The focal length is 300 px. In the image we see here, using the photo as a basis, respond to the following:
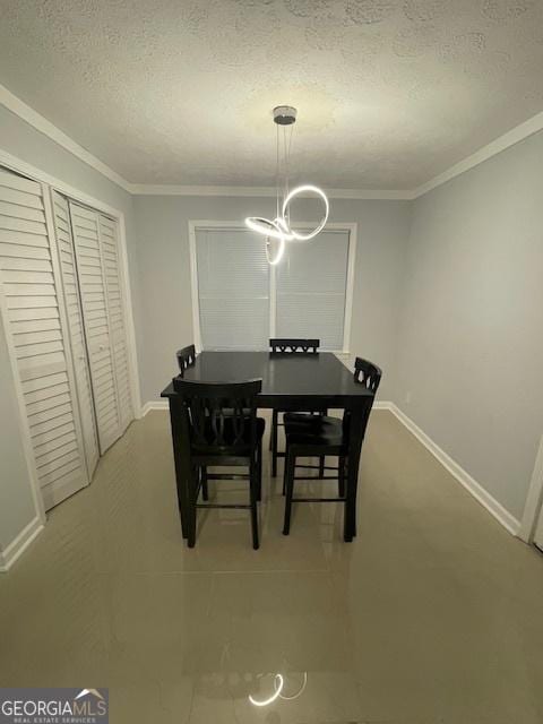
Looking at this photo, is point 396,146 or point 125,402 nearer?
point 396,146

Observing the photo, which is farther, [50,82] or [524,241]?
[524,241]

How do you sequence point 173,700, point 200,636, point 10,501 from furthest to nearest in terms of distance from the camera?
point 10,501
point 200,636
point 173,700

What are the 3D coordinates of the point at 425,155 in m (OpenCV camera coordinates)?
(1.19, -1.59, 2.28)

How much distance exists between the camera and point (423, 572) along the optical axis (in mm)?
1570

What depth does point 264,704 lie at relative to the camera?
1069 mm

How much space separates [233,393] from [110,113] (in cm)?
180

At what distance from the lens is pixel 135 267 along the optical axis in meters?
3.15

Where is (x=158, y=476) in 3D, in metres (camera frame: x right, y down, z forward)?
(-0.89, 0.91, 2.34)

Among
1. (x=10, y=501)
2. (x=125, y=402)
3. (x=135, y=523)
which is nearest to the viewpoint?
(x=10, y=501)

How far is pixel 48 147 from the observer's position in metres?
1.83

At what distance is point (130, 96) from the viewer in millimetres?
1571

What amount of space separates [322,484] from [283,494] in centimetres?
33

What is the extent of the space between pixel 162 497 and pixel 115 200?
2606 millimetres

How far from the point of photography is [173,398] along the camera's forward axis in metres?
1.53

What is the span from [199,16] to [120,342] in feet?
8.10

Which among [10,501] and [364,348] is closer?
[10,501]

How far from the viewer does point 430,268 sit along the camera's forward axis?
9.27 feet

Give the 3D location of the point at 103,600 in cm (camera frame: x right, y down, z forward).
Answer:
(-80, 113, 141)

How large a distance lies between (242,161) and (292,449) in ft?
7.51

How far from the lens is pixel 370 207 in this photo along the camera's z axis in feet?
10.4

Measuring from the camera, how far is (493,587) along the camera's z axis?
4.90ft

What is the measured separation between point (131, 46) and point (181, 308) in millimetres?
2292
